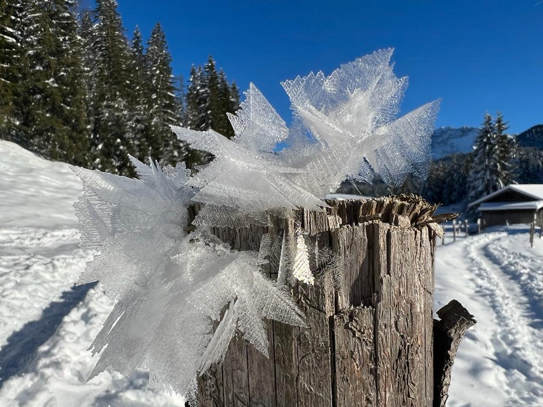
The z-distance from the camera to point column 359, row 103 is 25.5 cm.
The segment joining the ice crystal seen at column 237, row 193 and the translucent ice blade seen at column 258, row 122 has a length of 4.5 cm.
The camera is separated from the translucent ice blade seen at column 258, row 122 by 25.3 cm.
Relative to the camera, the ice crystal seen at column 237, row 193 sits at a depth of 24.4 cm.
Relative to the camera, point column 131, row 194 sits at a depth of 25.4 cm.
